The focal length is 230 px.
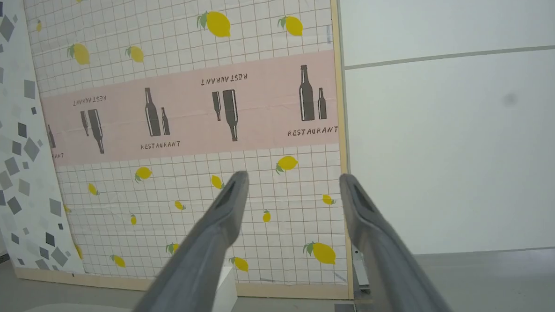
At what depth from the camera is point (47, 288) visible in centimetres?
116.6

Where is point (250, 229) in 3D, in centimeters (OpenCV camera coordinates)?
(-10.4, 28.4, 89.1)

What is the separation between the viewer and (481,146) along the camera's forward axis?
2.758 ft

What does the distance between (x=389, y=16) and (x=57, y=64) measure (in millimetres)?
1344

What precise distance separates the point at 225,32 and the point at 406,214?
3.243ft

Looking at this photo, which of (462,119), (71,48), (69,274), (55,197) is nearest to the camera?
(462,119)

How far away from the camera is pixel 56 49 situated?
941 mm

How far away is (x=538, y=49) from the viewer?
0.751 metres

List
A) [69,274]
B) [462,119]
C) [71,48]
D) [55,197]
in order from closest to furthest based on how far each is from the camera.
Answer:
[462,119] < [71,48] < [55,197] < [69,274]

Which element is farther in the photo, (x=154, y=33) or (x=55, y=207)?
(x=55, y=207)

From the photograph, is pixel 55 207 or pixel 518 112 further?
pixel 55 207

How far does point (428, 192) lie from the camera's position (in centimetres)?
90.4

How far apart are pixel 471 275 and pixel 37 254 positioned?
6.711 feet

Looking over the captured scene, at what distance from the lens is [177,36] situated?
83.6 centimetres

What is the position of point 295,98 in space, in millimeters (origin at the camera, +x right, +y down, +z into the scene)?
(62, -194, 789)

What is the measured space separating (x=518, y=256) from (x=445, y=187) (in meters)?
0.442

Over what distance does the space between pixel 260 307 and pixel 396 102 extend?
94.9 centimetres

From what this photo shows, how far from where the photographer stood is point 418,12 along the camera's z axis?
0.810m

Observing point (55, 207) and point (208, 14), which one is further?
point (55, 207)

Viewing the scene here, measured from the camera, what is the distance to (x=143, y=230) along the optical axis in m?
0.998

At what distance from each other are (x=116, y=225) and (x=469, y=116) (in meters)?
1.518

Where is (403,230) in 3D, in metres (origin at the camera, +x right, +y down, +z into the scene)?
(0.531, 0.314, 0.945)

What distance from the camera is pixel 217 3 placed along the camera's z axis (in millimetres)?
792
